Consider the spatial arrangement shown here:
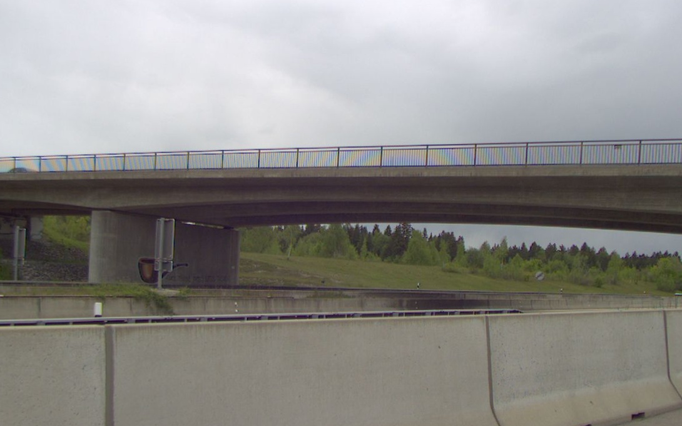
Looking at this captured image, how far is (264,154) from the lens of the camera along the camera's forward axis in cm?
3668

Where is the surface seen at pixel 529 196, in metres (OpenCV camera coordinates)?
(9.91, -0.76, 33.43)

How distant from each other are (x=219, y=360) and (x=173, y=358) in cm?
32

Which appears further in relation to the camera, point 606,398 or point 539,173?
point 539,173

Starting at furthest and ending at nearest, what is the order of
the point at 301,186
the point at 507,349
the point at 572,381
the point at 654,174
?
the point at 301,186 → the point at 654,174 → the point at 572,381 → the point at 507,349

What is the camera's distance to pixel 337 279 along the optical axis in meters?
68.8

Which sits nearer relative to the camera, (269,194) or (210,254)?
(269,194)

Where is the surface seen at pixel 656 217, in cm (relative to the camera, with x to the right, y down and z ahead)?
(1772, 30, 3609)

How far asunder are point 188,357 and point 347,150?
31576 mm

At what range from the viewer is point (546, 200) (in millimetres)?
33150

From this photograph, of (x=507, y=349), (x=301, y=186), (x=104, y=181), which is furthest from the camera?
(x=104, y=181)

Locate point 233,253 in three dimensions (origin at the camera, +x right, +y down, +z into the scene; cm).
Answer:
(-904, 322, 5089)

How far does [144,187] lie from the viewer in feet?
138

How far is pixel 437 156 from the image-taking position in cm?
3332

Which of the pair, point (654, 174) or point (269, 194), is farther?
point (269, 194)

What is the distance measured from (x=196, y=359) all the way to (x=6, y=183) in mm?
48436

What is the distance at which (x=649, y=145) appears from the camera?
3016cm

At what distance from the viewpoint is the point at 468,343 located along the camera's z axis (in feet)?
18.0

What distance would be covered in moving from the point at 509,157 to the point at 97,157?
2648cm

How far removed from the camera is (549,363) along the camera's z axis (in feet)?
20.3

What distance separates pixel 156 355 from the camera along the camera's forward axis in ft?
12.1

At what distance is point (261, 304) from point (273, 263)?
1646 inches

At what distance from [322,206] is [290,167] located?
4903 millimetres
